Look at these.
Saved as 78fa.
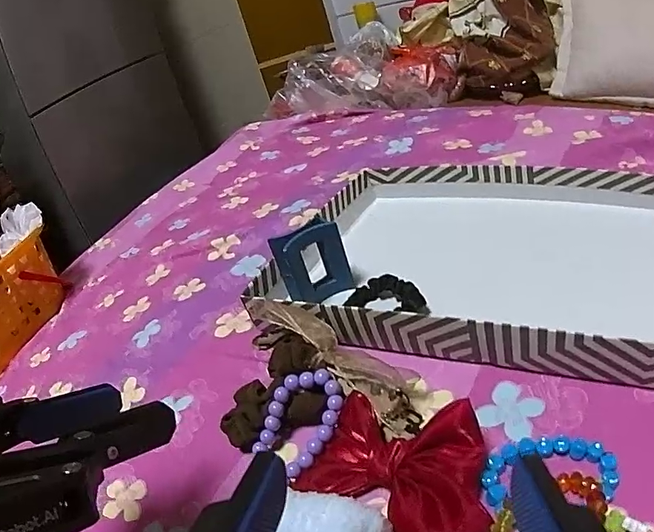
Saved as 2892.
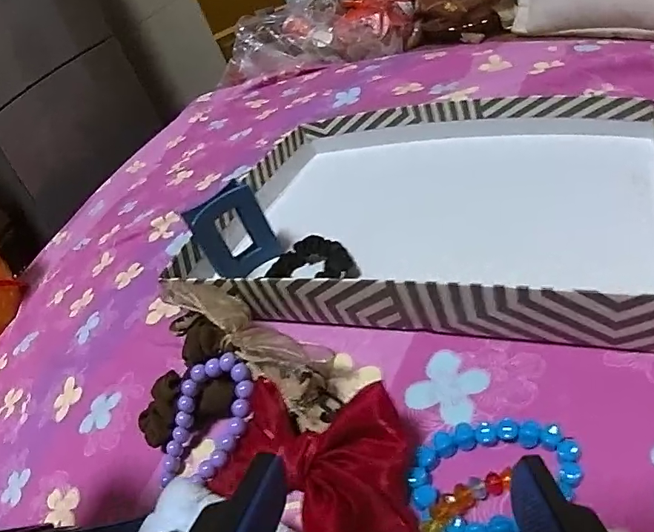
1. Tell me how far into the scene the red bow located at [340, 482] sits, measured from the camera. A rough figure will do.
16 cm
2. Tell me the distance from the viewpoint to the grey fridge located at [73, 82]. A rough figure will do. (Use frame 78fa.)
115 cm
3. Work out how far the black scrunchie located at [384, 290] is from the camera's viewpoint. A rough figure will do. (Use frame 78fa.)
34 cm
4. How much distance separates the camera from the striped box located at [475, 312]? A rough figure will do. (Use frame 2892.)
20 cm
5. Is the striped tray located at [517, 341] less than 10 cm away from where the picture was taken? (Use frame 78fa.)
No
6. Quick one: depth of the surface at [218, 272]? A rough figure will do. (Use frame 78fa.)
49 cm
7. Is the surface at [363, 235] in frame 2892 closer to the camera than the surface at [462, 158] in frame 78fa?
Yes
